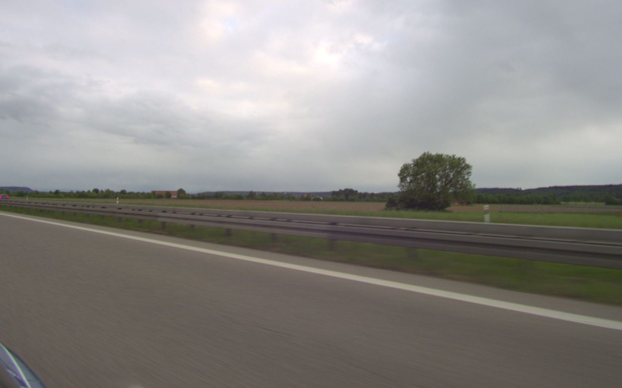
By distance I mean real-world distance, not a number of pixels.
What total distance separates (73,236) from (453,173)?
7149 centimetres

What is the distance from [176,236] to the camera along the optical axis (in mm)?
11610

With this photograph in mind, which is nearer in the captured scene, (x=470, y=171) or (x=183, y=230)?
(x=183, y=230)

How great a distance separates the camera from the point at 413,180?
75.1 m

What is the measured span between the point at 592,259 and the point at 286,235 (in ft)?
21.0

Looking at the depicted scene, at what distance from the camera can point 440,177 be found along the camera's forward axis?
7166cm

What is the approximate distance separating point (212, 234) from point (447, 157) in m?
76.9

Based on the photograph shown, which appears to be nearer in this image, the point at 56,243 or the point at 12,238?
the point at 56,243

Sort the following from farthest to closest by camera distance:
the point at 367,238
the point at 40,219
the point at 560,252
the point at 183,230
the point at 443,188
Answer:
the point at 443,188
the point at 40,219
the point at 183,230
the point at 367,238
the point at 560,252

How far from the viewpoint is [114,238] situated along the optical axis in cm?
1150

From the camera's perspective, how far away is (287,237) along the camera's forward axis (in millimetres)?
10752

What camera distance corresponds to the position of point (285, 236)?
35.2 ft

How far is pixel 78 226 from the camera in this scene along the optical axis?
51.9ft

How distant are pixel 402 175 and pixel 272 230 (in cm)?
7135

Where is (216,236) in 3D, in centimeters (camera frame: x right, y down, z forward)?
(-294, 128, 1127)

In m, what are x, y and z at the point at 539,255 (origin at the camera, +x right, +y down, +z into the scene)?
(3.50, 0.91, 5.65)

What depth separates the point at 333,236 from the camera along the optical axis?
808cm

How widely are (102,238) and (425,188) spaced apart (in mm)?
68049

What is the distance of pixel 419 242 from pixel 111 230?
12.4 meters

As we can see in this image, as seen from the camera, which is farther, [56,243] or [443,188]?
[443,188]

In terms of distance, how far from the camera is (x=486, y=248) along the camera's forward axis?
616 cm

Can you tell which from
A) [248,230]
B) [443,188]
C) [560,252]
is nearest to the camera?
[560,252]

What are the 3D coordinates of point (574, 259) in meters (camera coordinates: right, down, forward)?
(3.82, 0.91, 5.35)
